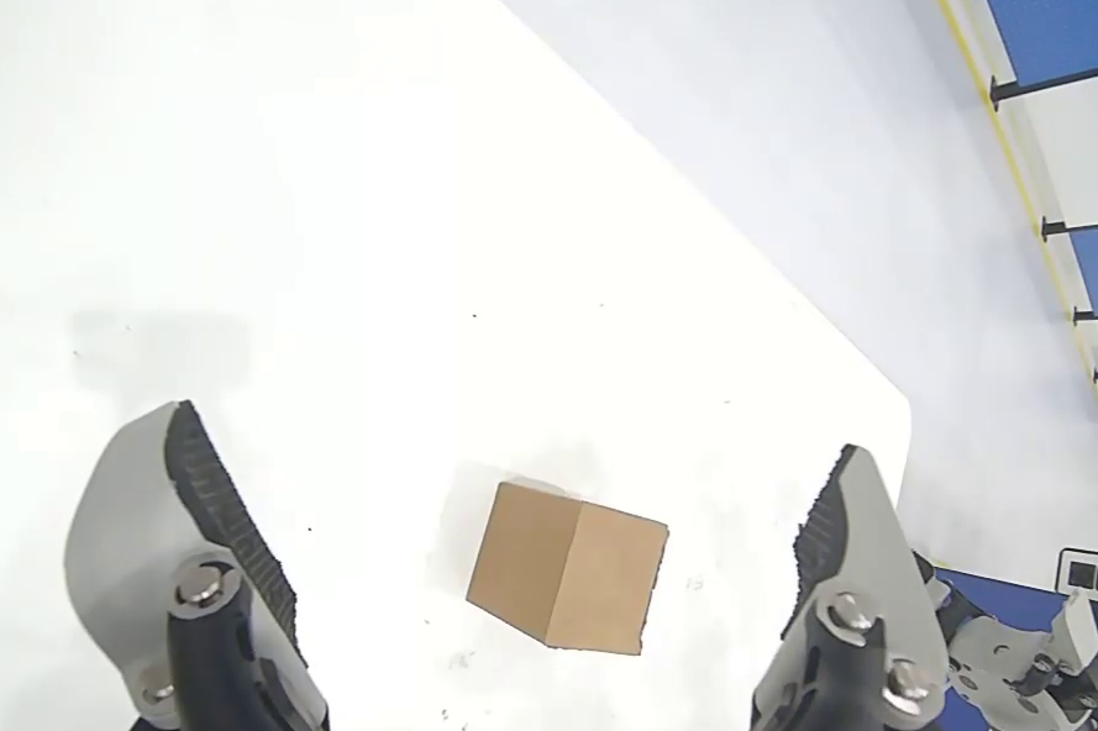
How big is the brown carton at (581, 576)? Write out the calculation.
Actual size ≈ 10.7 cm
Edge pixels: (480, 550), (649, 595)
Size in pixels = √((649 − 480)² + (595 − 550)²) = 175 px
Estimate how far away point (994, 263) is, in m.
3.02
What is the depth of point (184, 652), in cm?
6.9
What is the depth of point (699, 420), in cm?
51.3
